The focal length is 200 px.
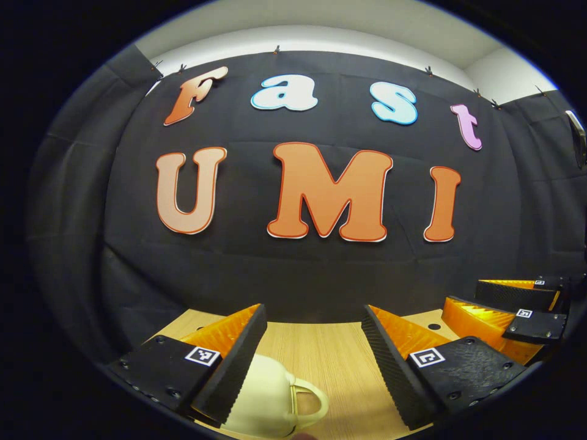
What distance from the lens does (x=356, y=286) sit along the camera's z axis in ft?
2.168

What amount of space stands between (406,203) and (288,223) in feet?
1.401

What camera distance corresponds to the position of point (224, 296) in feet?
2.145

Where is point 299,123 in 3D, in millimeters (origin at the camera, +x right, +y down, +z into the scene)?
(12, -355, 566)

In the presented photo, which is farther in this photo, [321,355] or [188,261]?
[188,261]

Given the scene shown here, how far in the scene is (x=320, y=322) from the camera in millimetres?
688

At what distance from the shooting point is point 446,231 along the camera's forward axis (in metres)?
0.602

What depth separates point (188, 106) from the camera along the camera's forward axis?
0.556 m

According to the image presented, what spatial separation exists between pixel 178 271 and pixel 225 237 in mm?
268

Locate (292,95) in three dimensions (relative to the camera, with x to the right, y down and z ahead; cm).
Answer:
(-1.9, -48.7, 54.5)

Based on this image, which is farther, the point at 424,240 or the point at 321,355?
the point at 424,240

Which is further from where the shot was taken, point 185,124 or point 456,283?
point 456,283

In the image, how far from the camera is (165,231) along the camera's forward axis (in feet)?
2.003

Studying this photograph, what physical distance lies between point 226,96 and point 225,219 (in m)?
0.505

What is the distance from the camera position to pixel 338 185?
0.597 meters

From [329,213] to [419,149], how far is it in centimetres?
46.2

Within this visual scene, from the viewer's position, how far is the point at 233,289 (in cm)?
65.0
